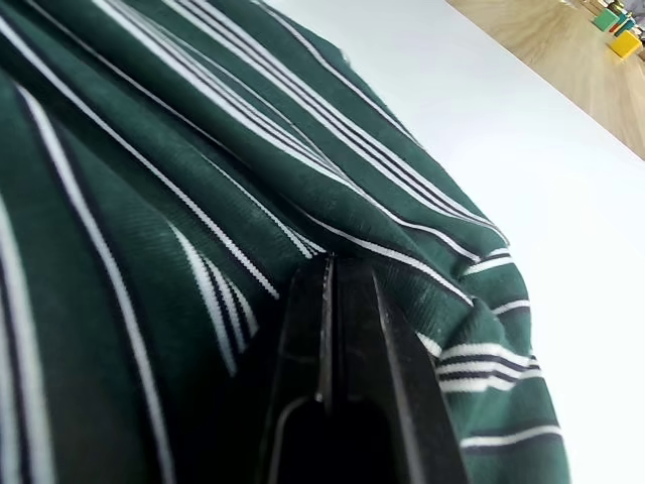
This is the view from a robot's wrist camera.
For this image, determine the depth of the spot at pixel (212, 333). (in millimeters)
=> 78 mm.
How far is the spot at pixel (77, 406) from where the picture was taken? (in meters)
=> 0.075 m.
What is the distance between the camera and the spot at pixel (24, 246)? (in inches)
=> 3.2 in.
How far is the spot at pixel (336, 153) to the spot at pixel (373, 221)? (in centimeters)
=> 3.8 cm.
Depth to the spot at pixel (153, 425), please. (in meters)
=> 0.076 m.
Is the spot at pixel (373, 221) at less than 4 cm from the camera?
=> No.
